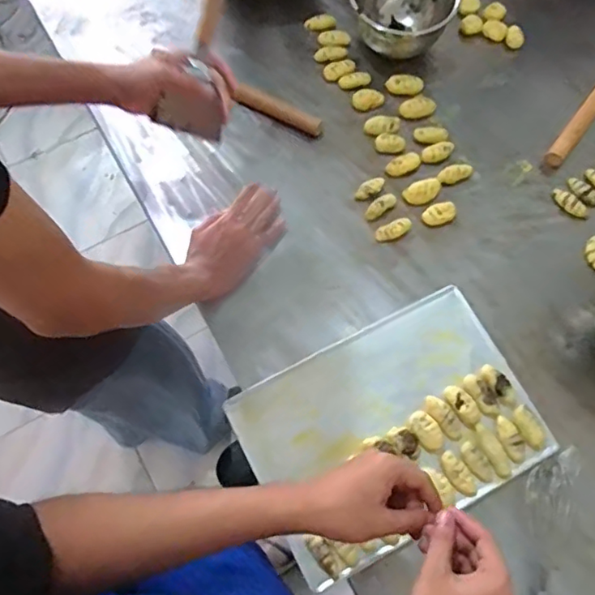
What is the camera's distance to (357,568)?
0.66 metres

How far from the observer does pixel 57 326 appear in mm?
494

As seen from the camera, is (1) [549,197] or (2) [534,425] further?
(1) [549,197]

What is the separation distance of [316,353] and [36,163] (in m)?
1.47

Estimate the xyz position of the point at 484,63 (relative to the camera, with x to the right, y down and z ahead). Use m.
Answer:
(0.317, -0.396, 0.955)

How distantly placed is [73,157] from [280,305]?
1.35 m

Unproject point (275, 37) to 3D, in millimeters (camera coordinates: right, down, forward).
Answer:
(-39, -461, 1018)

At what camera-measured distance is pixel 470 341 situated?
753mm

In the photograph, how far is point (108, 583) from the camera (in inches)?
16.01

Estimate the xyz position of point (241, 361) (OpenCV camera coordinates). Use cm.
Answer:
(-7.4, 8.4, 75.4)

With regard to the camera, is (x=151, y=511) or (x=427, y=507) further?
(x=427, y=507)

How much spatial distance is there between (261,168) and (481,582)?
654mm

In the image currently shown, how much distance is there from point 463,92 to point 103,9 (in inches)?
24.49

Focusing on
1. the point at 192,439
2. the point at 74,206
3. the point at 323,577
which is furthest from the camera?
the point at 74,206

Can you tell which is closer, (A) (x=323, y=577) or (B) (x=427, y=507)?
(B) (x=427, y=507)

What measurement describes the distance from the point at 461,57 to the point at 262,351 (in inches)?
23.90

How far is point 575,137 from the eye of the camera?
898 mm

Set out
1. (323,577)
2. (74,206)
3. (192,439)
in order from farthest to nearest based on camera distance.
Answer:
(74,206) → (192,439) → (323,577)

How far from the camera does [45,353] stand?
2.450ft

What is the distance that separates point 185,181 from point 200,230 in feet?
0.42

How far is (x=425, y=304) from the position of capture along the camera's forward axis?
2.555ft

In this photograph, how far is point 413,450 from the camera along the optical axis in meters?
0.70

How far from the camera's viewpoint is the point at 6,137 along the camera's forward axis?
1776 millimetres
